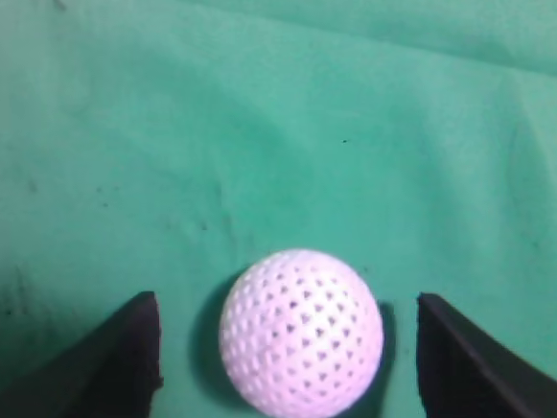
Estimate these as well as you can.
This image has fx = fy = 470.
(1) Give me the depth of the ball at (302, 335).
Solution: 10.6 cm.
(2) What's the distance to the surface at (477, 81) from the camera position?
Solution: 13.5 cm.
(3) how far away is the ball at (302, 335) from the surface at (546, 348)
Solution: 9.1 cm.
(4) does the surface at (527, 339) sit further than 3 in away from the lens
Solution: Yep.
